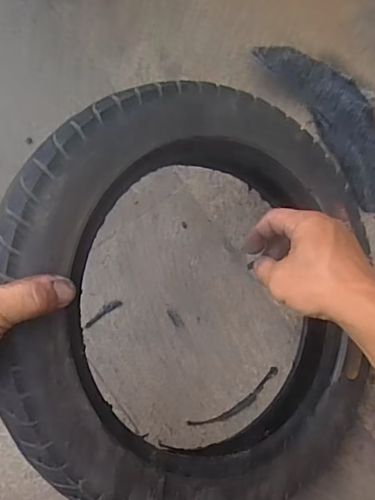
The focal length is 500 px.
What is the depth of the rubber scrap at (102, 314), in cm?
56.2
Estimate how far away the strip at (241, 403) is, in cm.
55.3
